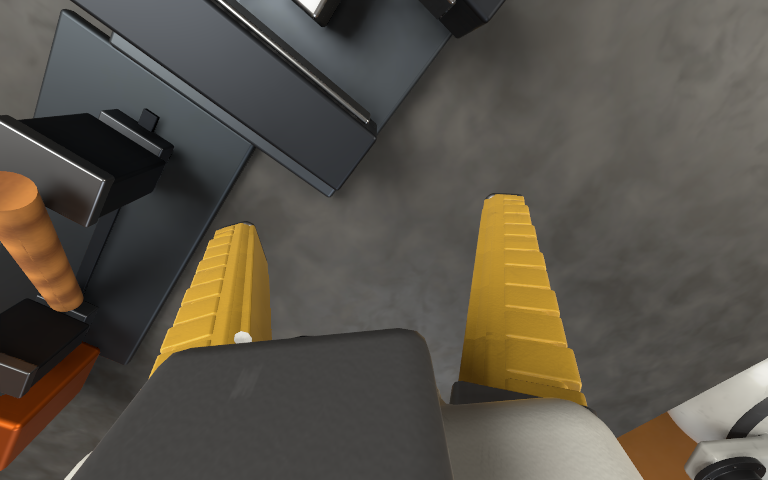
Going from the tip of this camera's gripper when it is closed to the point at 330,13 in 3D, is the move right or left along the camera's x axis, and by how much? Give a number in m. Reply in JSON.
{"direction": "left", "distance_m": 0.030}

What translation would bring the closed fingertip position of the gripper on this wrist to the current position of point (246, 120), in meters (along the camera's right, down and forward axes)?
(-0.077, -0.068, 0.016)

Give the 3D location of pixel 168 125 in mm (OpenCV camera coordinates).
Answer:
(-186, -99, 262)

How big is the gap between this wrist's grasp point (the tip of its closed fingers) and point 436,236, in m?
0.169

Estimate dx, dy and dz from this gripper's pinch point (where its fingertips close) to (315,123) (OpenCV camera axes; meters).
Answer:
(-0.035, -0.066, 0.018)

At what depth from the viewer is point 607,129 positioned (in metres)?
0.278

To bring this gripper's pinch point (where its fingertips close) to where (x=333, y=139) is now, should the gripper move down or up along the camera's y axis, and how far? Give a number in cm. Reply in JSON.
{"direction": "up", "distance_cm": 5.8}

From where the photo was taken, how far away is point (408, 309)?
1.216 feet

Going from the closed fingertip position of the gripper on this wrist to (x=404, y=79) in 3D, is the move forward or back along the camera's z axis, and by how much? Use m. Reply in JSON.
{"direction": "forward", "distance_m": 0.071}

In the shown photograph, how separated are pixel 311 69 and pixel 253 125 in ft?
0.169

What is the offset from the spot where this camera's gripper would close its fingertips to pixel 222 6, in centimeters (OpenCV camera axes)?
(-8.2, -12.4, -0.1)

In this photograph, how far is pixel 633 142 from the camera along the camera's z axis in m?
0.284

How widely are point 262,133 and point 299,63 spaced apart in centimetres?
4.7

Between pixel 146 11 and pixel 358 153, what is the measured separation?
132mm

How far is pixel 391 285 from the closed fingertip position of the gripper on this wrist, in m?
0.194

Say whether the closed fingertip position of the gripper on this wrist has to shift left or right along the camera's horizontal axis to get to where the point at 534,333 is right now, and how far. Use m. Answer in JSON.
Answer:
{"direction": "right", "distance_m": 0.043}

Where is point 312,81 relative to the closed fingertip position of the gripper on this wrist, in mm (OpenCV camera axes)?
(-37, -92, 17)

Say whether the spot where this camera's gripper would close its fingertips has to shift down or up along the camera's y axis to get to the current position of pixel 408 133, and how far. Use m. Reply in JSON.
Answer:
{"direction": "up", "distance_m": 0.092}

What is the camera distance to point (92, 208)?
0.205 meters

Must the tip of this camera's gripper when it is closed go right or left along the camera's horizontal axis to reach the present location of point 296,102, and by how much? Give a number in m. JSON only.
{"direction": "left", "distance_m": 0.045}
